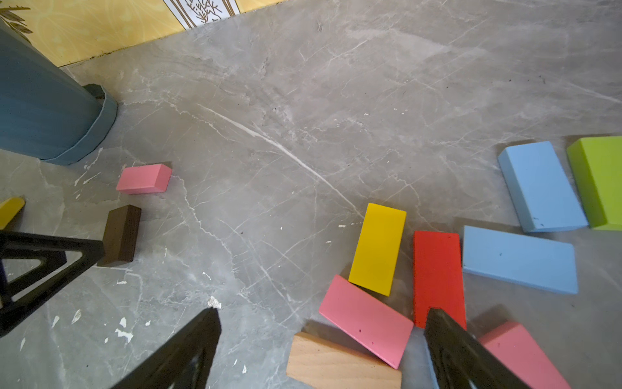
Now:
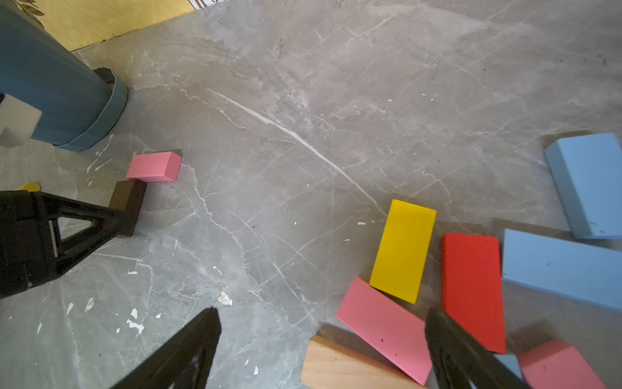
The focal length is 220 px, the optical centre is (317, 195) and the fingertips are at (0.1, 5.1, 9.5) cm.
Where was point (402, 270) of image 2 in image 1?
[377, 266]
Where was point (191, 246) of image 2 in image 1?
[180, 253]
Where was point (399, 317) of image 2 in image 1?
[375, 309]
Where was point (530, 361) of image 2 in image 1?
[487, 340]
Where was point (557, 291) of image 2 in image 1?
[508, 278]
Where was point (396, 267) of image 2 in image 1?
[372, 264]
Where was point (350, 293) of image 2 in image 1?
[331, 290]
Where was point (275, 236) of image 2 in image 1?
[262, 241]
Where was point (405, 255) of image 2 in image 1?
[380, 253]
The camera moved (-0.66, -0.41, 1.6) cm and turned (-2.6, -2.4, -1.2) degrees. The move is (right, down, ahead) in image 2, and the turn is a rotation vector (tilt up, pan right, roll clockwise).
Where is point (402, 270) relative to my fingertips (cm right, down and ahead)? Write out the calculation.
Match in image 1: (377, 266)
Lens distortion: small
Without the rotation = (377, 266) rotated by (2.6, 2.4, 1.2) degrees = (385, 257)
Parallax in x = 385 - 402 = -17 px
Pixels from centre = 385 - 317 = 68 px
Depth = (focal length × move right - pixels from centre × move ahead) / parallax = (220 × (-0.66) - 68 × 1.6) / (-17) = (-145.2 - 108.8) / (-17) = -254 / (-17) = 14.9 cm
Right of the camera ≈ 5.7 cm
Down from the camera ≈ 4.7 cm
Offset = (right, down, depth) - fingertips = (5.7, 4.7, 14.9) - (0.1, 5.1, 9.5) = (5.6, -0.4, 5.4) cm
If I closed now, would that point be between the fingertips? no
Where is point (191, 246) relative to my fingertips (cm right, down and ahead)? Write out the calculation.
Match in image 1: (180, 253)
Lens distortion: small
Without the rotation = (180, 253) rotated by (2.6, 2.4, 1.2) degrees = (193, 238)
Parallax in y = 238 - 246 = -8 px, too small to triangulate
Depth ≈ 22.1 cm
Right of the camera ≈ -12.8 cm
Down from the camera ≈ 4.8 cm
Offset = (right, down, depth) - fingertips = (-12.8, 4.8, 22.1) - (0.1, 5.1, 9.5) = (-12.9, -0.3, 12.6) cm
If I closed now, would that point be between the fingertips? no
